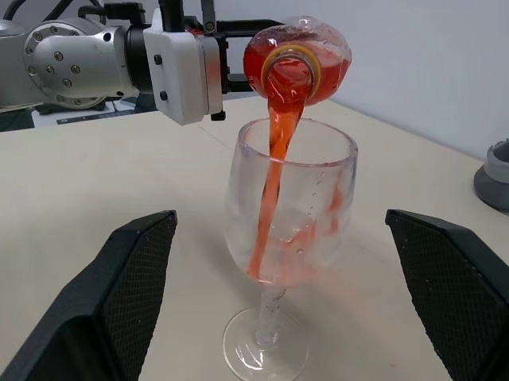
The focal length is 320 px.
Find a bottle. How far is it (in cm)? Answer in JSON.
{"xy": [301, 55], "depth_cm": 16.7}
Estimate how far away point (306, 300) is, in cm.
29.5
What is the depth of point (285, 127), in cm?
17.5
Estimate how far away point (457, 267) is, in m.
0.069
